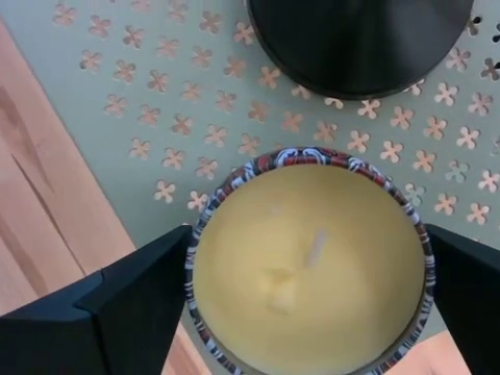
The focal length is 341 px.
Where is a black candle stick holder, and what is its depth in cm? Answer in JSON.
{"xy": [361, 37], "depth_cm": 9.3}
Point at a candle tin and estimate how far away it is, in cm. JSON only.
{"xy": [308, 265], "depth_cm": 9.6}
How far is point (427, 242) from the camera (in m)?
0.086
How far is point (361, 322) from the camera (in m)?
0.095
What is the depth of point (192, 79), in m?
0.109
